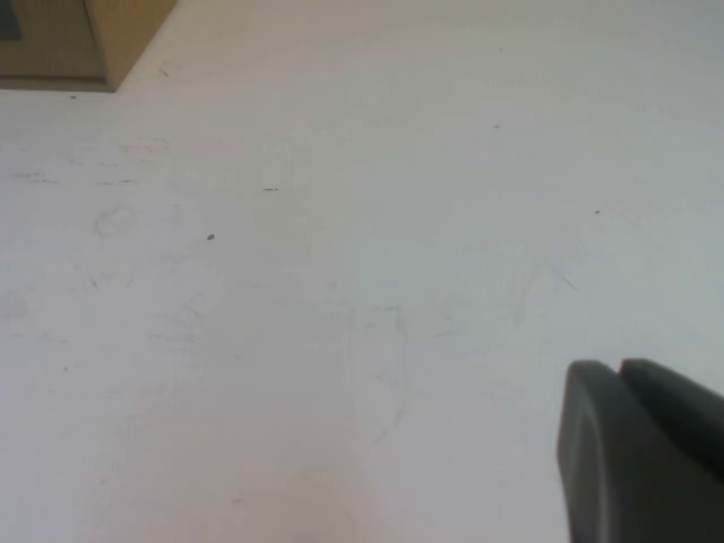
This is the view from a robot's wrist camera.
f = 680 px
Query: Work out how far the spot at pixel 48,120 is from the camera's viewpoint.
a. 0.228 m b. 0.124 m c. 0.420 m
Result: c.
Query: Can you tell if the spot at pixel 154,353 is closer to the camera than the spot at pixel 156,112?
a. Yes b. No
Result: a.
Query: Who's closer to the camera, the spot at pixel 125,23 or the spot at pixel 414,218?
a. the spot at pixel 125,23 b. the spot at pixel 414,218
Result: b.
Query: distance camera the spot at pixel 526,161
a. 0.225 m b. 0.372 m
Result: b.
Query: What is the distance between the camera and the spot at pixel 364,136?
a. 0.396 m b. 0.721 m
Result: a.
